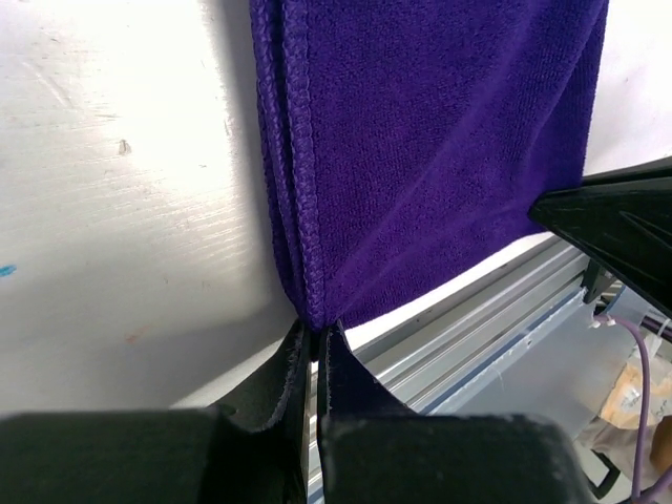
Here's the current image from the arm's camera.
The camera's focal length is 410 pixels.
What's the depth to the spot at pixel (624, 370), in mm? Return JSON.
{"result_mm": 753}
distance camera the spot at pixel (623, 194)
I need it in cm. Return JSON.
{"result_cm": 16.9}
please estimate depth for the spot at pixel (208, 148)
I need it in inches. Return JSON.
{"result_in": 4.1}
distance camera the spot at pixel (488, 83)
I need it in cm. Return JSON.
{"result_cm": 14.8}
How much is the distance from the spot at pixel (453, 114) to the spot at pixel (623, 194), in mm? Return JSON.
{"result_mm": 85}
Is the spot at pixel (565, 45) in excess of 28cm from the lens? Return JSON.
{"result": false}
